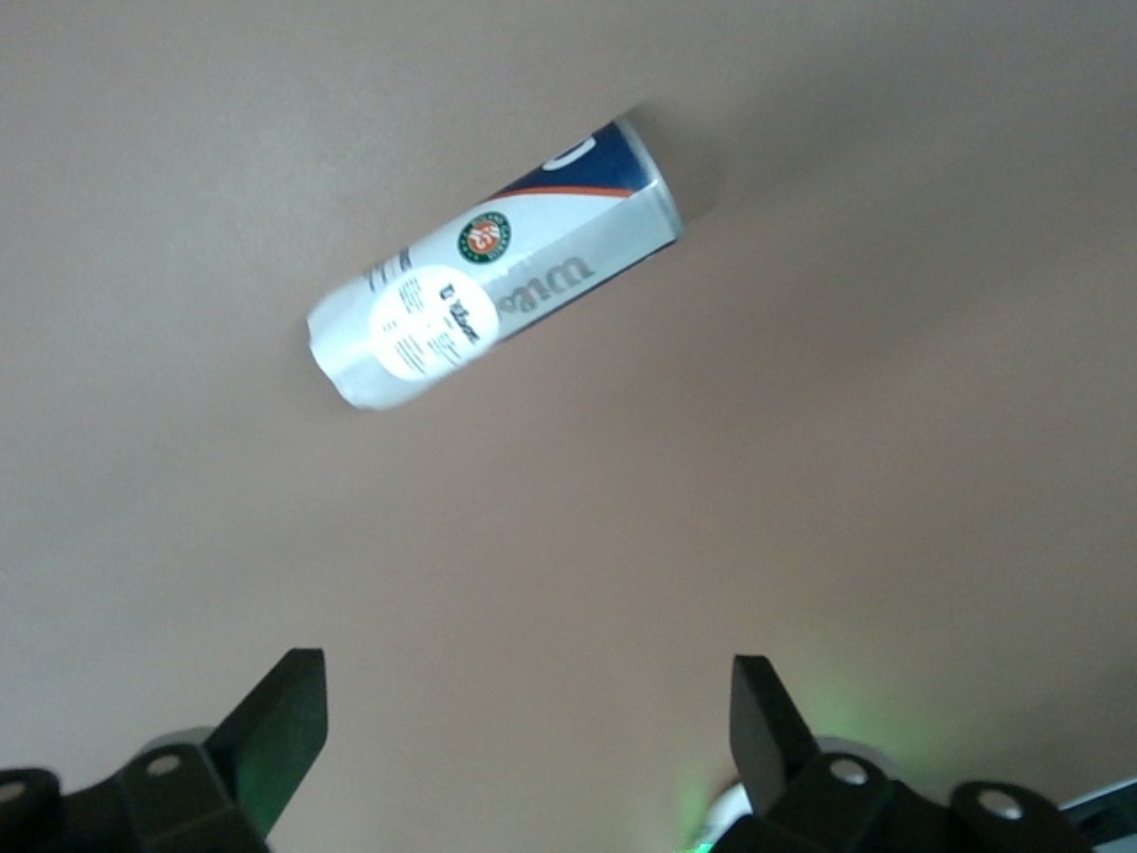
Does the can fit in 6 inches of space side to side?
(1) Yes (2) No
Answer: 1
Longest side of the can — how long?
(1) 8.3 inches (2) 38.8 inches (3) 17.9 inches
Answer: 1
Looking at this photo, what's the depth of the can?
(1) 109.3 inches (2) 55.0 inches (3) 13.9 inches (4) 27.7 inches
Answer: 3
